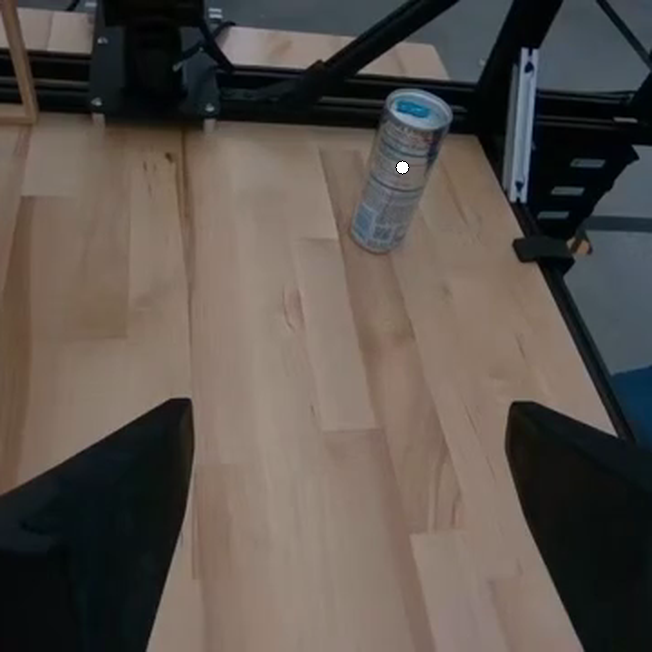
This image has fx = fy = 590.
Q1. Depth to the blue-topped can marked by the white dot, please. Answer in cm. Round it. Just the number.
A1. 46

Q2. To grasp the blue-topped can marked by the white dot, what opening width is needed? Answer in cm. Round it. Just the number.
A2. 5

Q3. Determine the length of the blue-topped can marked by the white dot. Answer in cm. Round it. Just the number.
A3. 14

